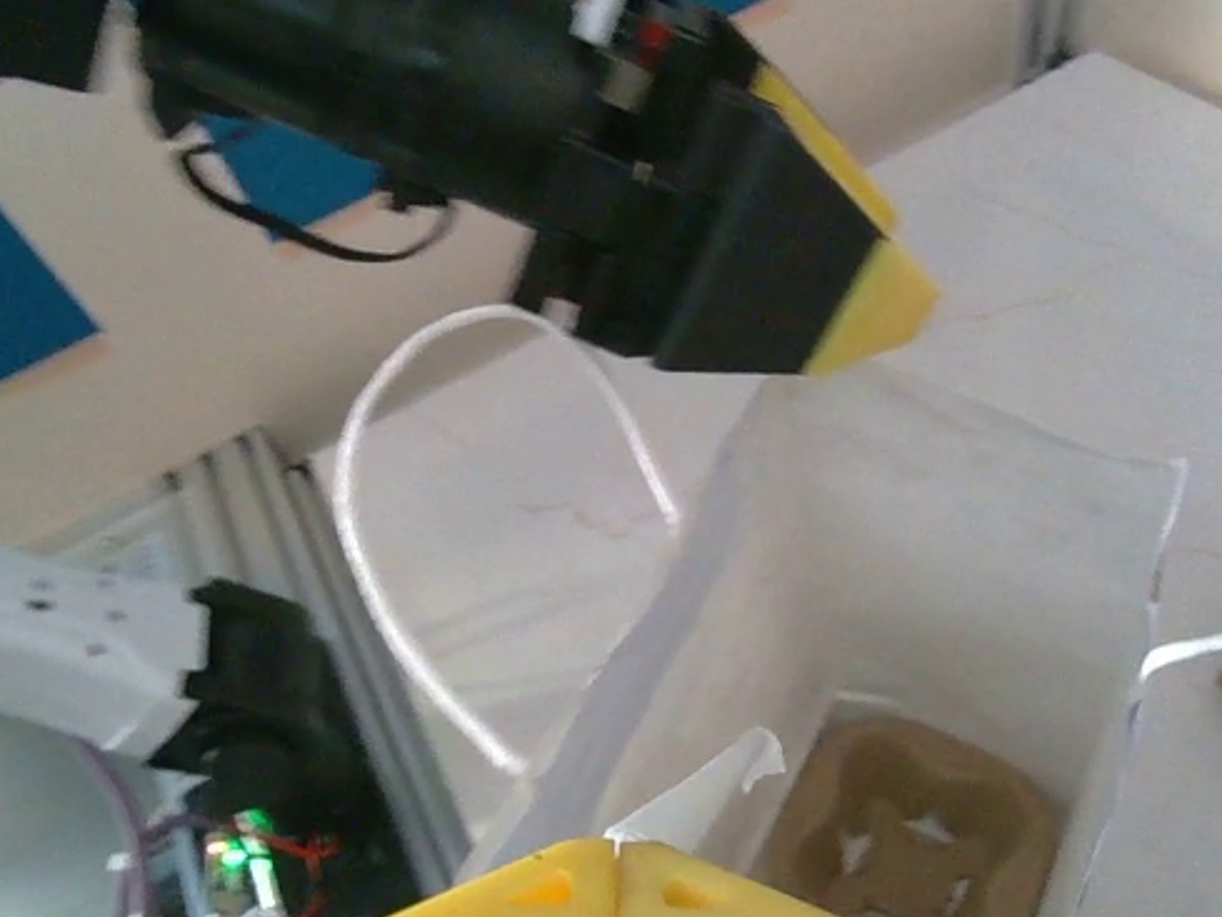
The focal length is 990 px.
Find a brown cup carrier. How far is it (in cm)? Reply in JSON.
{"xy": [908, 833], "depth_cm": 44.1}
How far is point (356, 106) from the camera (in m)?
0.226
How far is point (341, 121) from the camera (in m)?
0.229
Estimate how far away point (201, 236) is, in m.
0.621
